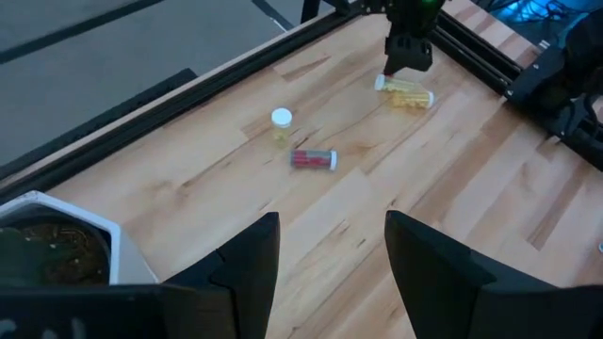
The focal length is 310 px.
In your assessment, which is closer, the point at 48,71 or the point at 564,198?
the point at 564,198

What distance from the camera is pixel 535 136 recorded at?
52.6 centimetres

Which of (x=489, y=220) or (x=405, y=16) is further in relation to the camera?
(x=489, y=220)

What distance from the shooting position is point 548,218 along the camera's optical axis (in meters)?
0.456

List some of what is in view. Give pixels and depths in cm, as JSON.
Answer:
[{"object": "plant pot", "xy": [47, 240], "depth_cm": 22.4}]

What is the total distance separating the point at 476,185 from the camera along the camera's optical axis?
46.4 cm

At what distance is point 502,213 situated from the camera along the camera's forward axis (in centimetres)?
44.9

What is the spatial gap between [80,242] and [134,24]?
178.5 cm

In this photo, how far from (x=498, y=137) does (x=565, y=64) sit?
144 millimetres

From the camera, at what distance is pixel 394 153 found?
47.0 centimetres

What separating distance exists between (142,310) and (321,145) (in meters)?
0.429

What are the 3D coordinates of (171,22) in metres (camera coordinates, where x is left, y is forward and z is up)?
(0.728, 1.661, 0.825)

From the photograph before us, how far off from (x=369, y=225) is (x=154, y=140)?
32.1 cm

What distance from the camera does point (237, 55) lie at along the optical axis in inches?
63.29

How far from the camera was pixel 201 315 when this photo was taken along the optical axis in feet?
0.148

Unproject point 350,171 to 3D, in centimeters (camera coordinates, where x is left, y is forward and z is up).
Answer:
(-6.6, 44.6, 0.1)

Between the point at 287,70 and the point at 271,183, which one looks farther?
the point at 287,70

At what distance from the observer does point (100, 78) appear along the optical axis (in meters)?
1.448
